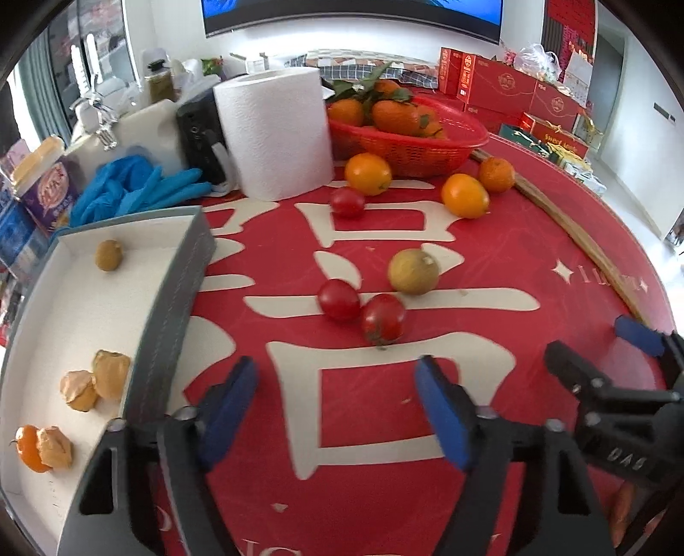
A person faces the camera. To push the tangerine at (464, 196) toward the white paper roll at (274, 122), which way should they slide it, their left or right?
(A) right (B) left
A
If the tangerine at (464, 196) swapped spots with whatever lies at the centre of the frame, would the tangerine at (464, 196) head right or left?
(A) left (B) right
A
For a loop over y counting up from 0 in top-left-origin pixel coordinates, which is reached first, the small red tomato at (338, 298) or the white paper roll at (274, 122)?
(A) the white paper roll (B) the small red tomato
A
